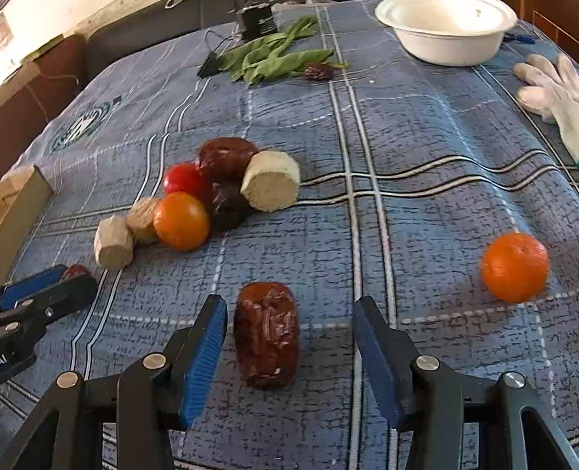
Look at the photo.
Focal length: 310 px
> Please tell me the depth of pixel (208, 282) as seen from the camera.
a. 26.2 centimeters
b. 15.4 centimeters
b. 15.4 centimeters
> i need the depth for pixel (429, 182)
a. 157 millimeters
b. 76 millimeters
a. 157 millimeters
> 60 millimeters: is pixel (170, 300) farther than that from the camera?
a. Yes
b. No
a. Yes
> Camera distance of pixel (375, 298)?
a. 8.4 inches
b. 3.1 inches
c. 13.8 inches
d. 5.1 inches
d. 5.1 inches
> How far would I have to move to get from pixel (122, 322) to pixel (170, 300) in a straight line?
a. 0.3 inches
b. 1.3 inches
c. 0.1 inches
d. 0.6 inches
b. 1.3 inches
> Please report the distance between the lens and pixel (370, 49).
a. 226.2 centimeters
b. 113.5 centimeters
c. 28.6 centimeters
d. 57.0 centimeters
c. 28.6 centimeters
